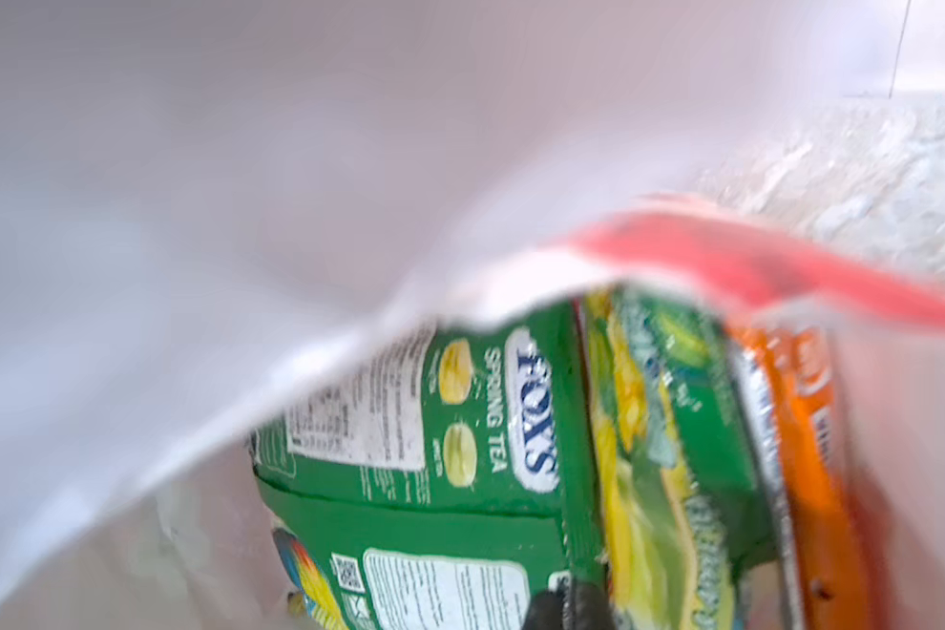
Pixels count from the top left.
In which lateral direction, left or right, does the green snack packet @ [465, 435] sit relative to the gripper? I'm going with left.
The green snack packet @ [465, 435] — how far ahead of the fingertips along the approach axis (millimeters)? No need to be exact. Approximately 86 millimeters.
